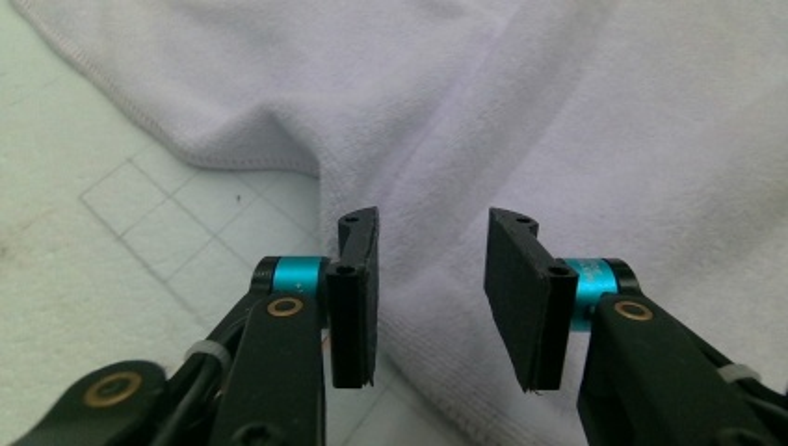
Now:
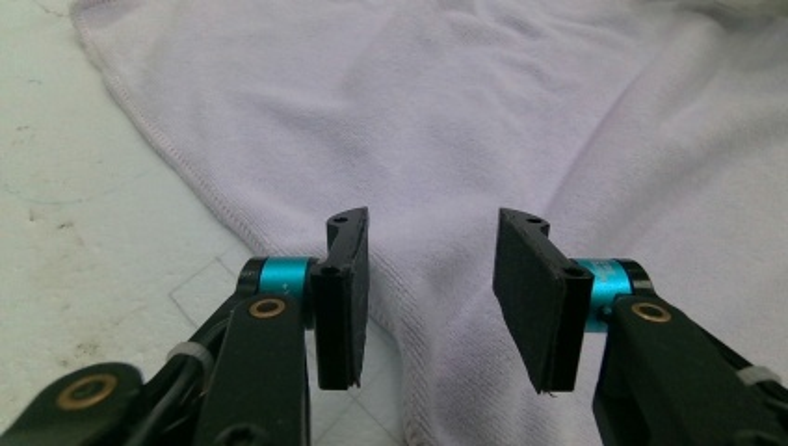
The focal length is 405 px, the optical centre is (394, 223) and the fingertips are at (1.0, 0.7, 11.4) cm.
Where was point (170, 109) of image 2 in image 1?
[74, 13]
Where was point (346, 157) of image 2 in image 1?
[263, 46]
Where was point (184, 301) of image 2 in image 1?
[95, 203]
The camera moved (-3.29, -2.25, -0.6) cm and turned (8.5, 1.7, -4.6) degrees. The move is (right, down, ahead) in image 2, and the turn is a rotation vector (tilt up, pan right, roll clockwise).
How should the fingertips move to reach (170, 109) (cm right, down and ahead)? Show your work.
In image 1: (74, 13)
Lens distortion: small
Corrected for the turn = (74, 13) rotated by (-8.5, -1.7, 4.6) degrees = (91, 57)
Parallax in x = 91 - 170 = -79 px
Pixels from centre = 91 - 394 = -303 px
Depth = (focal length * move right - pixels from centre * move ahead) / parallax = (405 * (-3.29) - (-303) * (-0.6)) / (-79) = (-1332.45 - 181.8) / (-79) = -1514.25 / (-79) = 19.2 cm
Right of the camera = (x - centre x) * depth / focal length = (170 - 394) * 19.2 / 405 = -10.6 cm
Down from the camera = (y - centre y) * depth / focal length = (109 - 223) * 19.2 / 405 = -5.4 cm
Offset = (right, down, depth) - fingertips = (-10.6, -5.4, 19.2) - (1.0, 0.7, 11.4) = (-11.6, -6.1, 7.8) cm
Between the fingers? no
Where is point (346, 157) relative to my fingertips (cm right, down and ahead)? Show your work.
In image 1: (263, 46)
Lens distortion: small
Corrected for the turn = (263, 46) rotated by (-8.5, -1.7, 4.6) degrees = (269, 103)
Parallax in x = 269 - 346 = -77 px
Pixels from centre = 269 - 394 = -125 px
Depth = (focal length * move right - pixels from centre * move ahead) / parallax = (405 * (-3.29) - (-125) * (-0.6)) / (-77) = (-1332.45 - 75) / (-77) = -1407.45 / (-77) = 18.3 cm
Right of the camera = (x - centre x) * depth / focal length = (346 - 394) * 18.3 / 405 = -2.2 cm
Down from the camera = (y - centre y) * depth / focal length = (157 - 223) * 18.3 / 405 = -3.0 cm
Offset = (right, down, depth) - fingertips = (-2.2, -3.0, 18.3) - (1.0, 0.7, 11.4) = (-3.2, -3.7, 6.9) cm
Between the fingers? no
